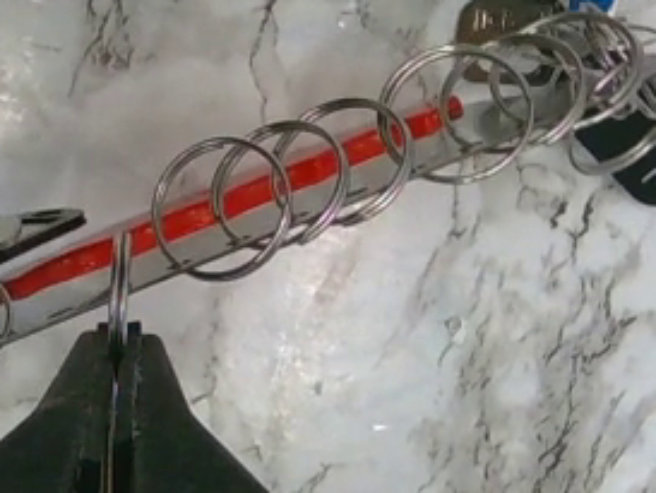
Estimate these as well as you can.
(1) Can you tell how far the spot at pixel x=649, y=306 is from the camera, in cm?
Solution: 24.8
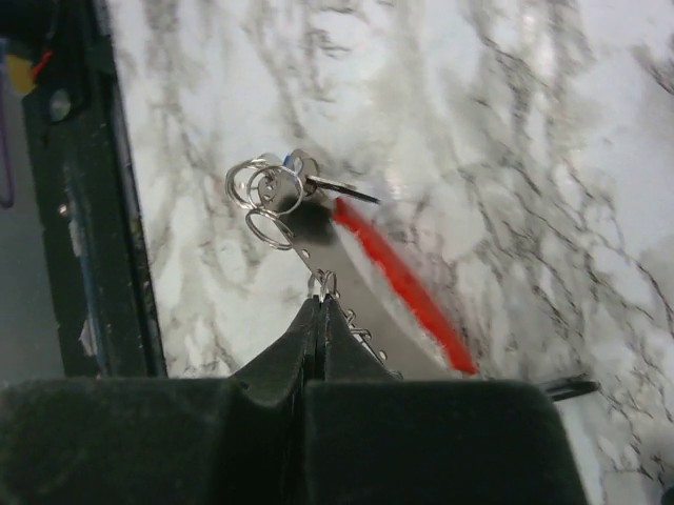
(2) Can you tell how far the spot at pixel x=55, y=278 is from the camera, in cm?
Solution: 41.8
